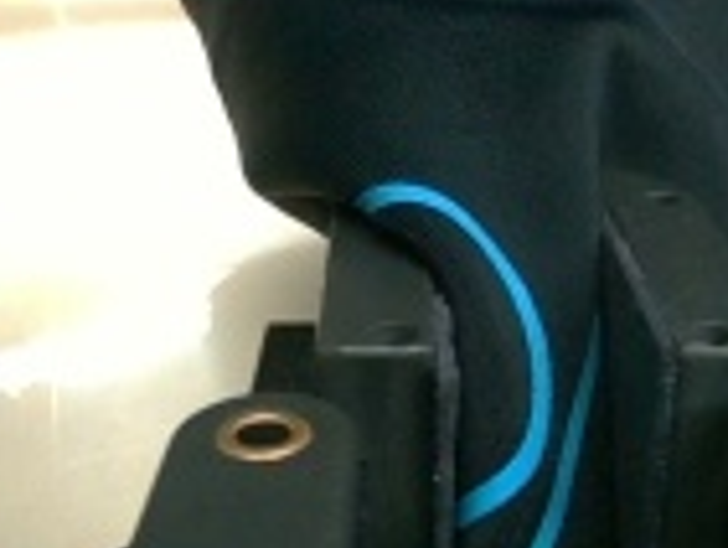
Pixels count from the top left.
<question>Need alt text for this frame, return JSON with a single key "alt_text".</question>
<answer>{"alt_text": "Close-up of dark fabric with a curved bright blue stripe between black gripper parts, against a bright pale surface"}</answer>
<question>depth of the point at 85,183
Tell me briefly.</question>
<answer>Maybe 0.228 m.</answer>
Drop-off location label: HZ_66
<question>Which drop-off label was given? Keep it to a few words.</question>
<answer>HZ_66</answer>
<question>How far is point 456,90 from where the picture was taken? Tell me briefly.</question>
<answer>0.101 m from the camera.</answer>
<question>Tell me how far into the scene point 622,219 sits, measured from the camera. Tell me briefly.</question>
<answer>Approximately 0.099 m.</answer>
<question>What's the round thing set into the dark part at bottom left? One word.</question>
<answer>Eyelet</answer>
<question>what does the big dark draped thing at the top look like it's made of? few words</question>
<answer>Soft dark fabric</answer>
